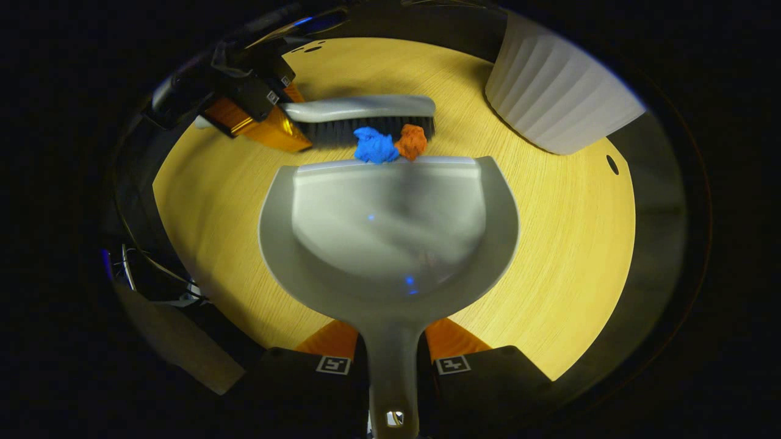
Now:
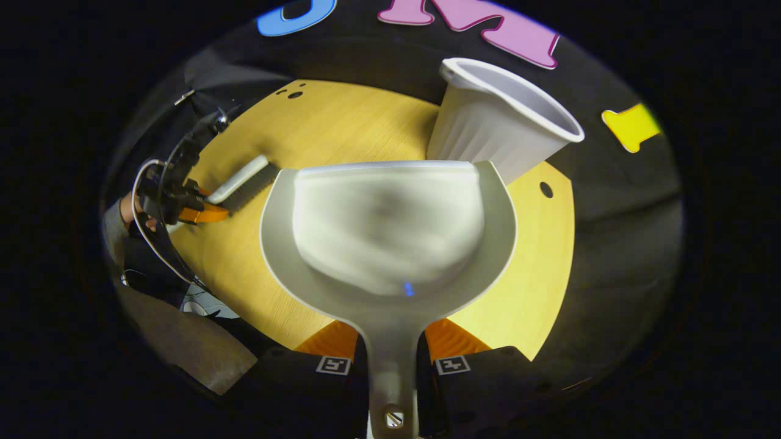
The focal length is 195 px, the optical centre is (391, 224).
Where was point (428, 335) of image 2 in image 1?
on the gripper
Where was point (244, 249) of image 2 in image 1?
[231, 186]
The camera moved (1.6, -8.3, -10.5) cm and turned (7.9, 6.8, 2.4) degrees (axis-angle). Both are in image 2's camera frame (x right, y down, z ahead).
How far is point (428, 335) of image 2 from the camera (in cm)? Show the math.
Same point in image 1: it moves with the camera, so can't triangulate
Estimated depth ≈ 9.6 cm
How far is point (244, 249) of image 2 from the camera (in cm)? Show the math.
Same point in image 1: (231, 186)
Lens distortion: too large to triangulate
Estimated depth ≈ 30.1 cm
